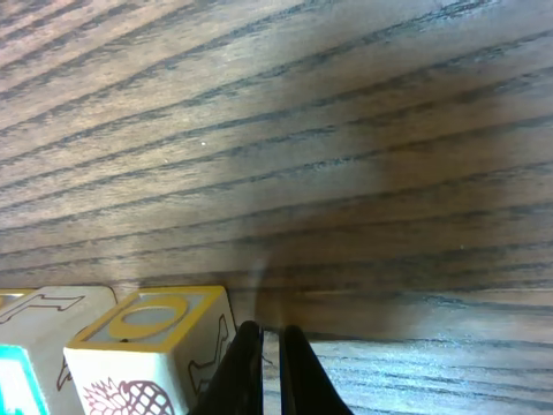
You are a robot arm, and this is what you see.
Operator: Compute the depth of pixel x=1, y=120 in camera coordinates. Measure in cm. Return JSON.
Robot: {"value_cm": 11.1}
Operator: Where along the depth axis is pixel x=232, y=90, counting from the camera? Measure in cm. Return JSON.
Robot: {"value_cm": 8.8}
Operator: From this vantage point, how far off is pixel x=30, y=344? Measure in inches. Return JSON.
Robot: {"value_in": 3.6}
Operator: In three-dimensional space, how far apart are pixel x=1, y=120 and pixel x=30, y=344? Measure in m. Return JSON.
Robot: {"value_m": 0.066}
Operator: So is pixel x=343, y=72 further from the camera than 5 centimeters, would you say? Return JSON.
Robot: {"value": true}
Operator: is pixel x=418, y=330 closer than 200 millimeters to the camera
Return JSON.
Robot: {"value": true}
